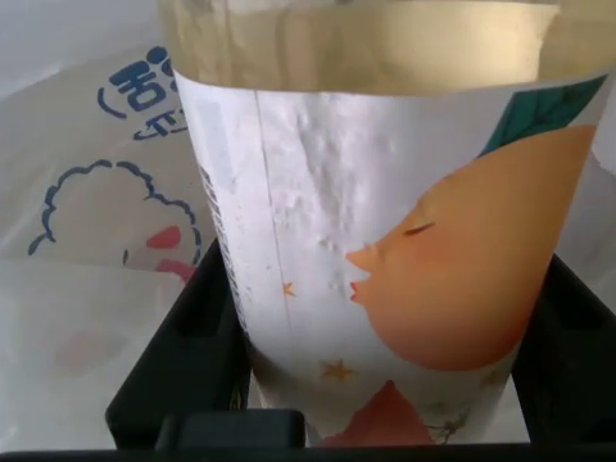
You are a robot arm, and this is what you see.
How far is the surface at (58, 158) from me, looking through this camera, in cm? Tell me briefly. -> The z-distance from the camera to the surface at (58, 158) is 18.8 cm.
How far is the surface at (132, 64) from me, looking through this camera, in cm? Tell me briefly. -> The z-distance from the camera to the surface at (132, 64) is 17.5 cm.
How far is the surface at (59, 203) from me, looking through this camera, in cm? Tell me briefly. -> The z-distance from the camera to the surface at (59, 203) is 19.2 cm.
How far is the surface at (158, 247) from me, looking through this camera, in cm? Tell me briefly. -> The z-distance from the camera to the surface at (158, 247) is 20.5 cm.
How far is the surface at (37, 153) from me, looking through this camera, in cm? Tell me briefly. -> The z-distance from the camera to the surface at (37, 153) is 18.3 cm.
How far is the surface at (144, 244) from me, looking through this camera, in cm? Tell me briefly. -> The z-distance from the camera to the surface at (144, 244) is 20.5 cm.
What's the spatial distance between the surface at (158, 247) and the surface at (59, 203), in cm? Tell me briefly. -> The straight-line distance between the surface at (158, 247) and the surface at (59, 203) is 4.5 cm.
